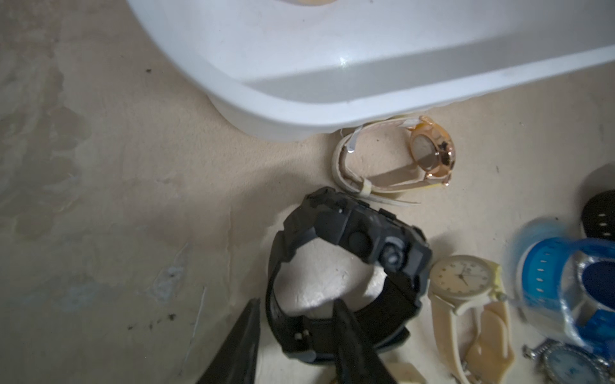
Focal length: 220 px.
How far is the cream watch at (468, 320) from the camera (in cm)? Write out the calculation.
Real span ~ 4.3 cm
Edges: (433, 325), (509, 315)
Span in the image = sqrt((509 - 433)**2 + (325 - 315)**2) = 77 px
Depth = focal length * real span / span in the image = 220 * 4.3 / 77 = 12.3 cm
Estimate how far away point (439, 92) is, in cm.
6.1
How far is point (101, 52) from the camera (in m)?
0.105
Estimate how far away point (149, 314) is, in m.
0.101
